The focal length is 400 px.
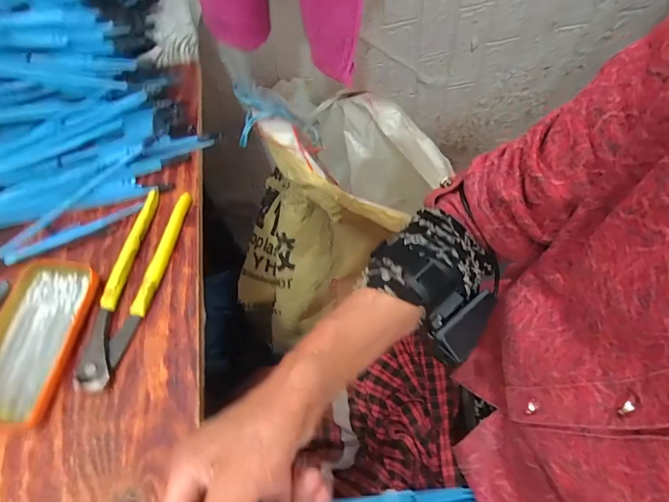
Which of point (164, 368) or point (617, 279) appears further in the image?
point (164, 368)

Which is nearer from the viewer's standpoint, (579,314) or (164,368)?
(579,314)

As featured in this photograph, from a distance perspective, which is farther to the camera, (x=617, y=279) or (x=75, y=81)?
(x=75, y=81)

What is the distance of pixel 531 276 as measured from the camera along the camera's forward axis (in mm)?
341

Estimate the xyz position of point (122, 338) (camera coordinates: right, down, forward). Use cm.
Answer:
(-19.5, 8.0, 37.3)

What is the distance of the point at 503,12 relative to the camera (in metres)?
0.83

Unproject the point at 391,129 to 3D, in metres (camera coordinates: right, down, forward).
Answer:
(0.085, -0.182, 0.598)

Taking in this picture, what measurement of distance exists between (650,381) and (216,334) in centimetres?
87.6

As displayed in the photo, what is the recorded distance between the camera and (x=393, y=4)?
780 millimetres

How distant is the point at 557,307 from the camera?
31.4 cm

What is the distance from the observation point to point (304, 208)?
0.66 m

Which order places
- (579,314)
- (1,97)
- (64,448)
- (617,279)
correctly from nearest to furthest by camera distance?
(617,279), (579,314), (64,448), (1,97)

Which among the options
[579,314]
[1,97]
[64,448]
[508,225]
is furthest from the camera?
[1,97]

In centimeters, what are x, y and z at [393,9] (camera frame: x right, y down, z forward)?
(11.7, -48.1, 78.8)

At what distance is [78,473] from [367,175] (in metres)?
0.57

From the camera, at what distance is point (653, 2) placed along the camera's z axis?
0.92m

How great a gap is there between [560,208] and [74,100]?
0.49 metres

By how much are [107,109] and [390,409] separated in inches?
18.94

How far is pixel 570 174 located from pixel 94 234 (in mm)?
440

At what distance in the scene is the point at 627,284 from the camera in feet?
0.70

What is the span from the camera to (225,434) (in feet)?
0.85

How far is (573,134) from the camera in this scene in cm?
25.2

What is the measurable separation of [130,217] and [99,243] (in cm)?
4.1
